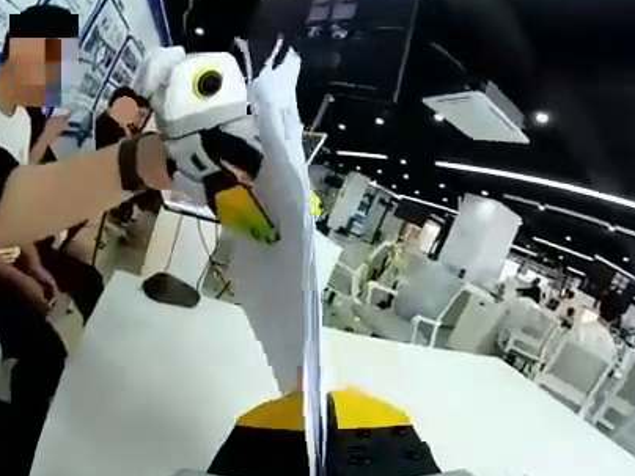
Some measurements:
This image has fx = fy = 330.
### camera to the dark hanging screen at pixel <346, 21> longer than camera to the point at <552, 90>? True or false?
false

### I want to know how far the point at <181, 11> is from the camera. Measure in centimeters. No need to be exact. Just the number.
361

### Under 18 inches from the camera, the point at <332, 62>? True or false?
false

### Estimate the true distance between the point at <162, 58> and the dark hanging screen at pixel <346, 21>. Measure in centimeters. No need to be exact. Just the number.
63

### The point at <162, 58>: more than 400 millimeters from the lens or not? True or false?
false

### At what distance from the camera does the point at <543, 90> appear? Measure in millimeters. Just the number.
2369

